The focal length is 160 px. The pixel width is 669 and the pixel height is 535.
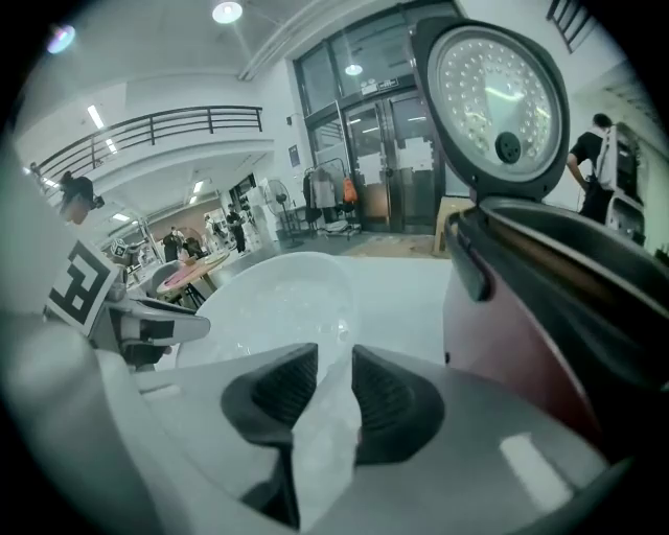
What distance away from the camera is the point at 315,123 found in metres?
2.649

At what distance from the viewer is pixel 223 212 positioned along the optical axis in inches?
213.17

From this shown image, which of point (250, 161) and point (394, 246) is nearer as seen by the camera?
point (394, 246)

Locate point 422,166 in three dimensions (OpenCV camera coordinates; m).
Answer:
(1.376, -1.625, 2.082)

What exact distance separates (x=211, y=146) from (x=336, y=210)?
10.064 ft

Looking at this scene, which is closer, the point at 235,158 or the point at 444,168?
the point at 444,168

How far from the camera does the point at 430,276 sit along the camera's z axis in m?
0.358

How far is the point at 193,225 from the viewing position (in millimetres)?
4518

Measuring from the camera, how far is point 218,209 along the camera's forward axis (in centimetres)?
525.7

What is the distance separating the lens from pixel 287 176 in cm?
342.8

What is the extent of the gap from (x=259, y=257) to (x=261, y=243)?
160.1cm

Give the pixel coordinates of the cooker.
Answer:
[544, 302]

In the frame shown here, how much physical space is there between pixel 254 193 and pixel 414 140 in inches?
158.74

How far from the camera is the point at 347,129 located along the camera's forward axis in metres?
2.415

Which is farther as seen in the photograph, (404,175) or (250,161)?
(250,161)

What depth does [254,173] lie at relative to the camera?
4166 millimetres

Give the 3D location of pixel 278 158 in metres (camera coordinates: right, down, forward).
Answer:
(-1.434, -2.720, 3.309)

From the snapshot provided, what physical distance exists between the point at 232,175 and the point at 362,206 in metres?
4.675
